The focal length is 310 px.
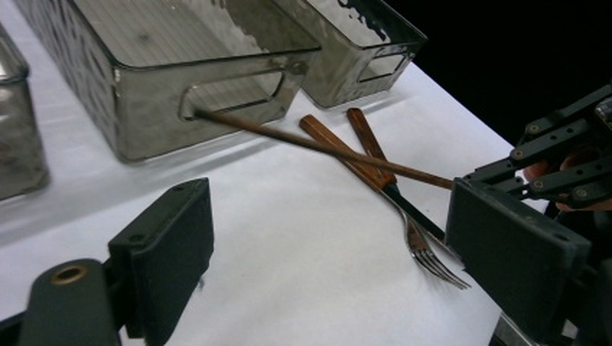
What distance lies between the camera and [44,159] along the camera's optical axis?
15.9 centimetres

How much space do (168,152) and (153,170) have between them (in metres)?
0.017

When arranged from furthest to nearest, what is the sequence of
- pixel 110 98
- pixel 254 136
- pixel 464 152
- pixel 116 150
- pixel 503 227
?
pixel 464 152
pixel 254 136
pixel 116 150
pixel 110 98
pixel 503 227

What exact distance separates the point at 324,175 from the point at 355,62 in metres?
0.111

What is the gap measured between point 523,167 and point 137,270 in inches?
10.12

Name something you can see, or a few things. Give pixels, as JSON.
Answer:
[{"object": "chopstick", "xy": [318, 149]}]

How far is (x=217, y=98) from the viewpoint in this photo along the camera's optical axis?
0.269 metres

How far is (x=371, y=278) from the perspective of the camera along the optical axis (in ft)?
0.733

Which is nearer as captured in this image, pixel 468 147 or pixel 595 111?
pixel 595 111

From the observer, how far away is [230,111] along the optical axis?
226 millimetres

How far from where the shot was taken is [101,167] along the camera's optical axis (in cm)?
19.3

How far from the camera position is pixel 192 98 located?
0.621 feet

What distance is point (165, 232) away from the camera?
0.226 ft

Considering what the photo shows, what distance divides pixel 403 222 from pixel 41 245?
0.815 feet

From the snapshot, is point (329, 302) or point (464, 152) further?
point (464, 152)

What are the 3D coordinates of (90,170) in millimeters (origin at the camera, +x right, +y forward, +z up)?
(-130, 189, 1)

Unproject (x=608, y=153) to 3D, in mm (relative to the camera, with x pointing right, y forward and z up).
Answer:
(197, 201, 12)

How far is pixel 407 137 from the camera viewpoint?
0.365 m
